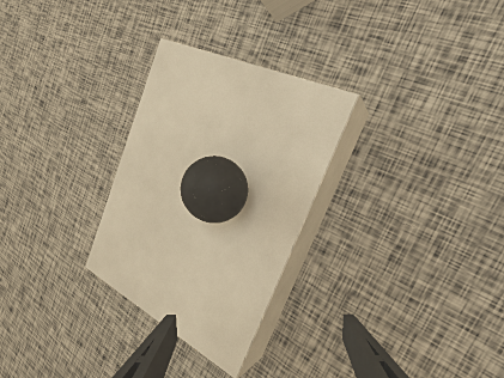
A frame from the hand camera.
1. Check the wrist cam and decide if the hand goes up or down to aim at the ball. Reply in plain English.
Move up in the image.
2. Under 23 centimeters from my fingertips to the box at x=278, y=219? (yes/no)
yes
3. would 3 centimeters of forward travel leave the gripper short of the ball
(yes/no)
yes
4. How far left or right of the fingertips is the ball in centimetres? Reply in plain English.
Probably 2.6 centimeters left.
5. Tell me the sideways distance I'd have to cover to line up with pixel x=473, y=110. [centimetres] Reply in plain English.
Just about 13.4 centimeters right.
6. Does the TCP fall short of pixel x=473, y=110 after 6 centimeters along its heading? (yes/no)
yes
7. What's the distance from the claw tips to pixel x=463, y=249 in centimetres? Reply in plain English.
I estimate 15.6 centimeters.
